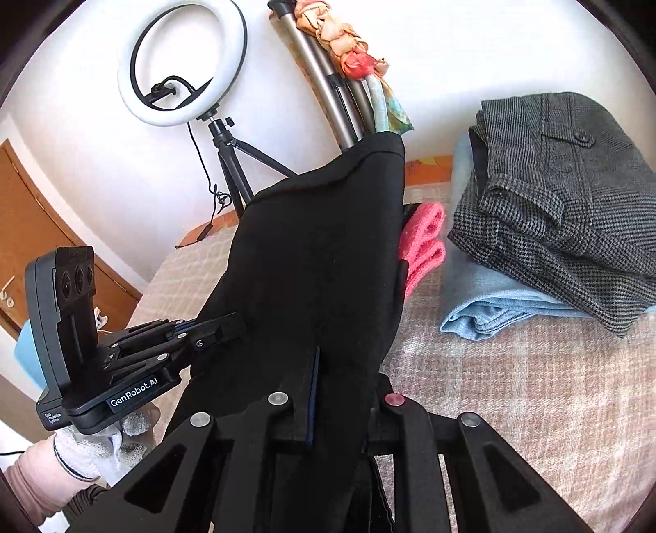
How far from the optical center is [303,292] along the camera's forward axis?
0.476 feet

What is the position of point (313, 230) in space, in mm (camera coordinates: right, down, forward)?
(-11, -33, 154)

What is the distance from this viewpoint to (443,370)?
6.05 inches

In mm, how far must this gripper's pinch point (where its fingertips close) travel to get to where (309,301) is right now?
32

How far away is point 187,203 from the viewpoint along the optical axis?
1.972ft

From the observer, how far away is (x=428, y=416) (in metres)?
0.07

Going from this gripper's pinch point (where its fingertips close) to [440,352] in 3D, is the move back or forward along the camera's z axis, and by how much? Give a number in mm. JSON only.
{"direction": "forward", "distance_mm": 33}

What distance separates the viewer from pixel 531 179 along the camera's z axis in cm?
11.9

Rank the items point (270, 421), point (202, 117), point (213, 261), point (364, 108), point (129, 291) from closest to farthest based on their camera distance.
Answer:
point (270, 421) → point (364, 108) → point (202, 117) → point (213, 261) → point (129, 291)

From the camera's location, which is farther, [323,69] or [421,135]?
[421,135]

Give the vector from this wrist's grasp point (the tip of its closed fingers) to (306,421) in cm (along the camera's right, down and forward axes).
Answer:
(-0.8, 0.5, -5.9)

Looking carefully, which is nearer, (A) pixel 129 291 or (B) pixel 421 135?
(B) pixel 421 135

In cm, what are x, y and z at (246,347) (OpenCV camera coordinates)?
(-5.6, 4.2, 16.3)

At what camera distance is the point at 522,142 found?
0.16 m

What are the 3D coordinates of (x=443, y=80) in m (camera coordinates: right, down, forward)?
(0.141, -0.255, 0.219)

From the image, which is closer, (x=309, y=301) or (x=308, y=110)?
(x=309, y=301)

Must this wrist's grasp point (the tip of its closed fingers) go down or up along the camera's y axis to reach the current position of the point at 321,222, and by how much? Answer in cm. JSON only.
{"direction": "up", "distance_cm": 7.4}

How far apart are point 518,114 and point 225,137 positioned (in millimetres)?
387

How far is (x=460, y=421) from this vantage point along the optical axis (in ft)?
0.21

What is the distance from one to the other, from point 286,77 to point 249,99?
7.7 centimetres

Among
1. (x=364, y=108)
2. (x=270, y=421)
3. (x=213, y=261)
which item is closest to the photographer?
(x=270, y=421)

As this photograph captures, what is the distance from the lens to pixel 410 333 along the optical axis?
7.19 inches

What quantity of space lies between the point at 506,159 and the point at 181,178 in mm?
653

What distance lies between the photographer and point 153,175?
0.53m

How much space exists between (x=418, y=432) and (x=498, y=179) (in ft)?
0.45

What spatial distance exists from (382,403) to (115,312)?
184.3 centimetres

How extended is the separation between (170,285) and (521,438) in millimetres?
621
